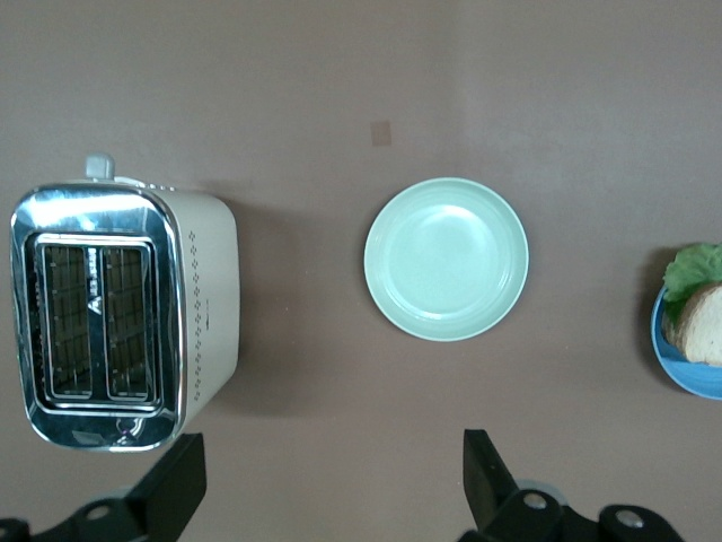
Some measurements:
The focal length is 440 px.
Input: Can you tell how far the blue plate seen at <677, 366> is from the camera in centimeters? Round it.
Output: 55cm.
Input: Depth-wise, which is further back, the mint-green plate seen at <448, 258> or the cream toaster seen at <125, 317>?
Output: The mint-green plate.
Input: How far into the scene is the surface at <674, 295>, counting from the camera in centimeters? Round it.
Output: 52cm.
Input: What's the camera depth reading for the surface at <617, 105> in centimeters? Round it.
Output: 52cm.
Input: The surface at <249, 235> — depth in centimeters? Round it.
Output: 56cm.
